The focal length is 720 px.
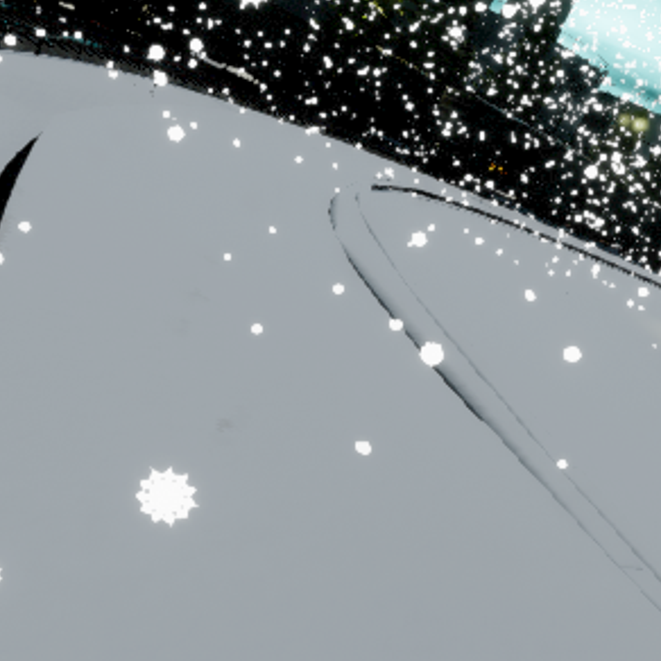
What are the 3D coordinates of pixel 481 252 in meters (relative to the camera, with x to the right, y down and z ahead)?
(4.59, -2.47, 21.68)

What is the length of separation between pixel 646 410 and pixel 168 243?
8.92 m

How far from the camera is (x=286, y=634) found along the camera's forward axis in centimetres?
377

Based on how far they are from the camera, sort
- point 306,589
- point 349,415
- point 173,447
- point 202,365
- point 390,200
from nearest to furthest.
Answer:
point 306,589 < point 173,447 < point 202,365 < point 349,415 < point 390,200

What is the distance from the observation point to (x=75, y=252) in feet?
22.1

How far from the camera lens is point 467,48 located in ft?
165

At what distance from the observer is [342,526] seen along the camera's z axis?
4797 millimetres

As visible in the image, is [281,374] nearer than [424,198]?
Yes

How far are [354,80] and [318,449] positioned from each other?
37.6 m

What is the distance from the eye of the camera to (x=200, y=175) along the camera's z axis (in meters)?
12.1

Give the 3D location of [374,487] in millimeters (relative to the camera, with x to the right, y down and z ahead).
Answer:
(329, 1080, 5422)

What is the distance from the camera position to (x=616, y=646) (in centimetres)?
507

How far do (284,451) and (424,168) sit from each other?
120 feet

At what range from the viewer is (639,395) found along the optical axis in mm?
13633

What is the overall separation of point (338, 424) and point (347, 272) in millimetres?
4915

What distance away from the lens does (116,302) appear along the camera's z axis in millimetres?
6217

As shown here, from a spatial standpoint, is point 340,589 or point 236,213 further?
point 236,213

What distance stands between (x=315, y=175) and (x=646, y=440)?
10.7 metres

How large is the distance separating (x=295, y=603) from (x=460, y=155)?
3865 centimetres

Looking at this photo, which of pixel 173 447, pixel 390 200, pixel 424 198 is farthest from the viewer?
pixel 424 198

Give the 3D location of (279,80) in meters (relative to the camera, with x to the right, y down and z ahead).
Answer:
(-2.59, -13.02, 35.94)

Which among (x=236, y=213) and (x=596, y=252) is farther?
(x=596, y=252)

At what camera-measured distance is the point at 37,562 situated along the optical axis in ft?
11.4
